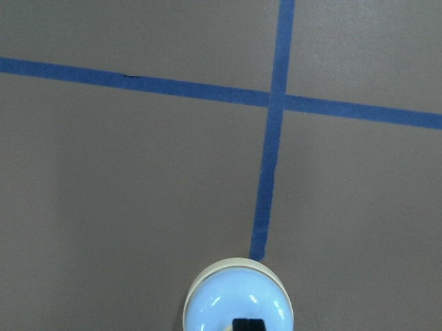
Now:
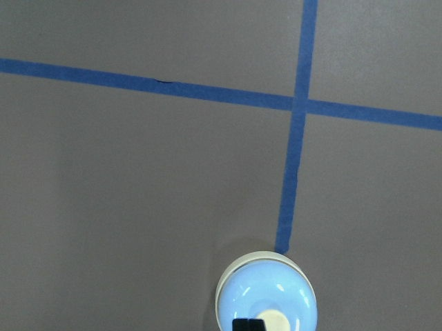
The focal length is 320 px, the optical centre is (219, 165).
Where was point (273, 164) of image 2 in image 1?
[248, 164]
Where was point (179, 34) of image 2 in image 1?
[148, 26]
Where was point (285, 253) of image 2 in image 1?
[260, 259]
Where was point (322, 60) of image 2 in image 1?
[301, 53]
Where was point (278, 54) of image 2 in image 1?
[254, 47]
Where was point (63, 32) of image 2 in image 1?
[25, 24]
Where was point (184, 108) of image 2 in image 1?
[153, 104]
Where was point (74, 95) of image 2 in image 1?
[36, 90]
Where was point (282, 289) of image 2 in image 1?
[255, 301]
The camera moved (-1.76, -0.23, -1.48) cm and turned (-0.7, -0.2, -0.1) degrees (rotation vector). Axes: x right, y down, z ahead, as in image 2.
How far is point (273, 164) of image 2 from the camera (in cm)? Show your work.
Same point in image 1: (248, 164)
Lens distortion: small
Without the rotation = (248, 164) rotated by (0.7, 0.2, 0.1) degrees = (249, 160)
Shift in x = 249 - 273 = -24 px
Pixels from centre = 249 - 219 = 30 px
Depth = (focal length * move right - pixels from centre * move ahead) / shift = (320 * (-1.76) - 30 * (-1.48)) / (-24) = (-563.2 - (-44.4)) / (-24) = -518.8 / (-24) = 21.6 cm
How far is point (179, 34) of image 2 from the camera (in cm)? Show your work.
Same point in image 1: (148, 26)
Lens distortion: small
Without the rotation = (148, 26) rotated by (0.7, 0.2, 0.1) degrees = (149, 21)
Shift in x = 149 - 179 = -30 px
Pixels from centre = 149 - 219 = -70 px
Depth = (focal length * move right - pixels from centre * move ahead) / shift = (320 * (-1.76) - (-70) * (-1.48)) / (-30) = (-563.2 - 103.6) / (-30) = -666.8 / (-30) = 22.2 cm
